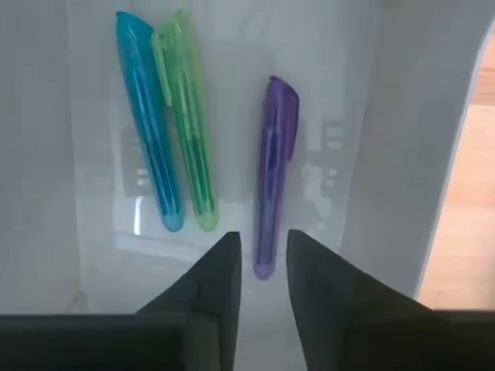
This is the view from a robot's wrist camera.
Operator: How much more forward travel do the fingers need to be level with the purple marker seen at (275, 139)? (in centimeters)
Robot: ~4.5 cm
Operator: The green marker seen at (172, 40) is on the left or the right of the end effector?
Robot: left
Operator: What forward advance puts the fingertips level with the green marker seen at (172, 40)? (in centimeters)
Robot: ~4.9 cm
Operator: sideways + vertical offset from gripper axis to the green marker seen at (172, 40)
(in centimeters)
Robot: left 3.5 cm, then up 6.4 cm
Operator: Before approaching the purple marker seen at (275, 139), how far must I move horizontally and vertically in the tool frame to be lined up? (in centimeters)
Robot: right 0.7 cm, then up 2.5 cm
